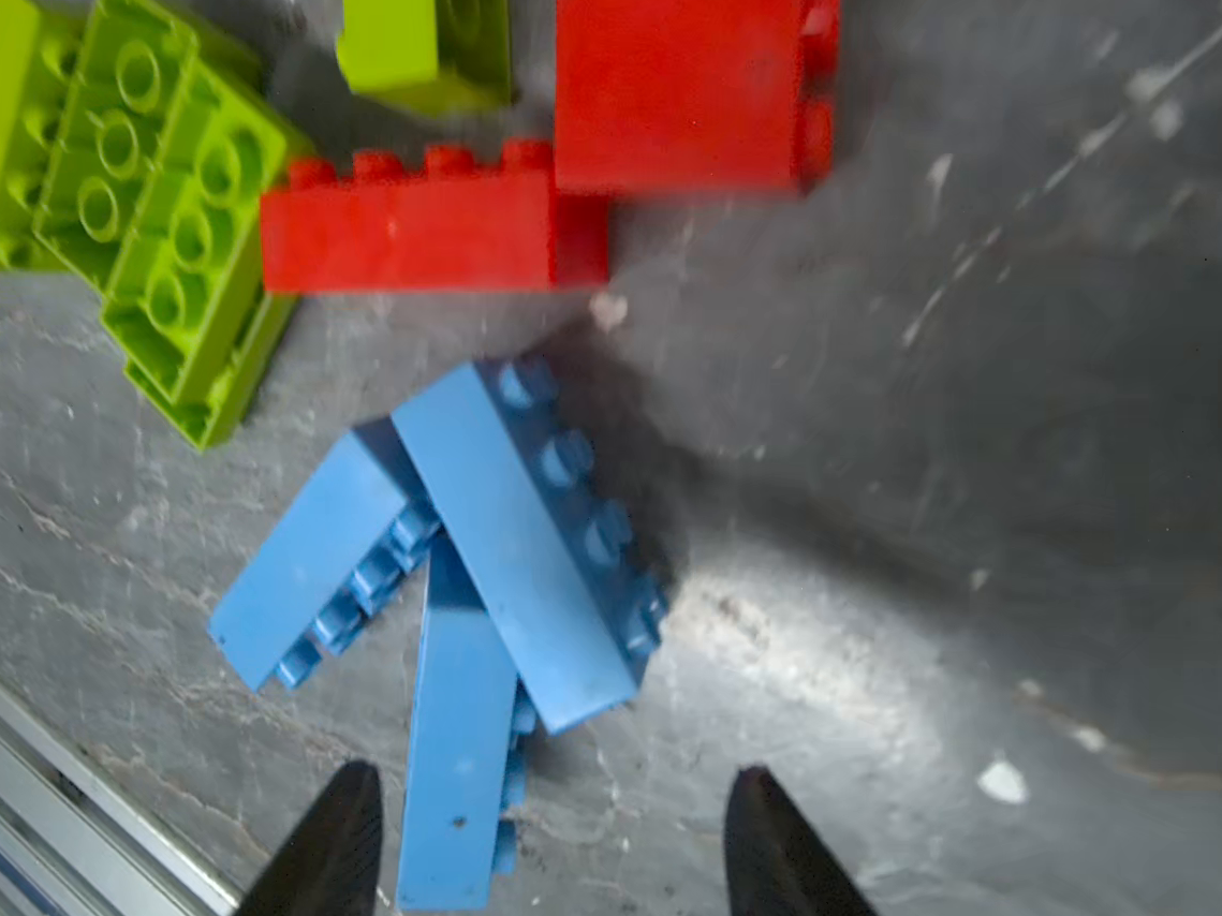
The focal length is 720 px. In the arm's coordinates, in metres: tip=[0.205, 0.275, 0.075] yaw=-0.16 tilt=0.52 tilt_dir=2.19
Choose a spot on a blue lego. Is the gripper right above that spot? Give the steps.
Blue lego: pixel (474, 718)
Spot straight below the gripper: (647, 673)
Gap right in the image ≈ -0.033 m
Gap up in the image ≈ -0.013 m
Image right, in the arm's axes = (cos(yaw), sin(yaw)) = (cos(-0.16), sin(-0.16)) = (0.987, -0.159)
Image up, in the arm's axes = (-sin(yaw), cos(yaw)) = (0.159, 0.987)
Move = gap right * image right + gap up * image up = -0.033 * (0.987, -0.159) + (-0.013) * (0.159, 0.987) = (-0.035, -0.008) m
Target = tip + move = (0.205, 0.275) + (-0.035, -0.008) = (0.170, 0.267) m
Distance to move = sqrt((-0.035)^2 + (-0.008)^2) = 0.036 m
Lined up (within 0.02 m)? 0.036 >= 0.02, so no
